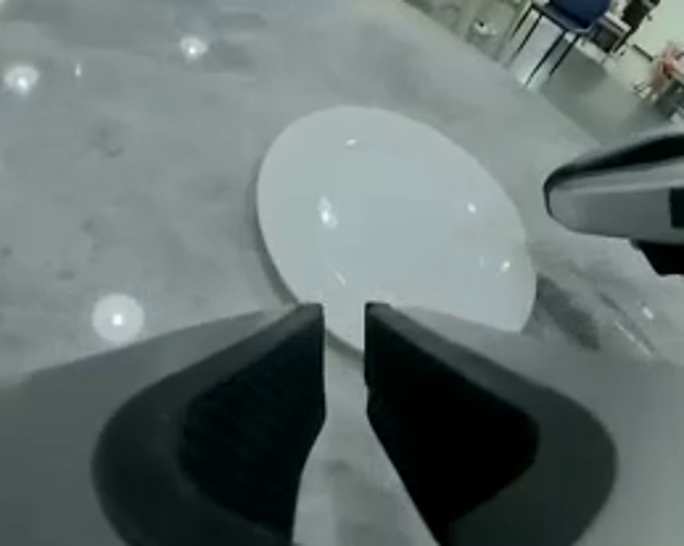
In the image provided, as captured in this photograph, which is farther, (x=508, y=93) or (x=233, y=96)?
(x=508, y=93)

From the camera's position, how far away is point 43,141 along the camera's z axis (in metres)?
0.156

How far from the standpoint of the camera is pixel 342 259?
0.610ft

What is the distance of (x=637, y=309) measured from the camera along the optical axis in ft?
0.828

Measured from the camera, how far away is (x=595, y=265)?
0.260 meters

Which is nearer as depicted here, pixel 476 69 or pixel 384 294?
pixel 384 294

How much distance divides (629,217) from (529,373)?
0.467ft

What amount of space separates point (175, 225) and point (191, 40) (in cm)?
14.6

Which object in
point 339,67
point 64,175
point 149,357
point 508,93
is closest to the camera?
point 149,357

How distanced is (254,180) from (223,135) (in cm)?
3.3

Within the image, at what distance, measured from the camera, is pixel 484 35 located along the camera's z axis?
88.98 inches

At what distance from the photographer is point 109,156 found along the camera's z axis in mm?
168

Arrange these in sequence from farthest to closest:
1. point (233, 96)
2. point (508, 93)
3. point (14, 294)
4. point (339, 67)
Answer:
point (508, 93)
point (339, 67)
point (233, 96)
point (14, 294)

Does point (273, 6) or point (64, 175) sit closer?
point (64, 175)

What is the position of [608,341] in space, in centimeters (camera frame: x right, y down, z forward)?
(15.7, 5.1, 22.8)

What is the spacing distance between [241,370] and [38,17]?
266 millimetres

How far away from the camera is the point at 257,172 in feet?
0.646

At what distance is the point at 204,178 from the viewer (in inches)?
7.23

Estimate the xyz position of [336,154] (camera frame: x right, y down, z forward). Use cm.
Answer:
(-0.3, -6.4, 21.4)

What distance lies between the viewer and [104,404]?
0.223ft

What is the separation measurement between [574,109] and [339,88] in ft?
10.278

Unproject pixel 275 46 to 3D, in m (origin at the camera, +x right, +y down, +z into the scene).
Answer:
(-0.050, -0.162, 0.255)
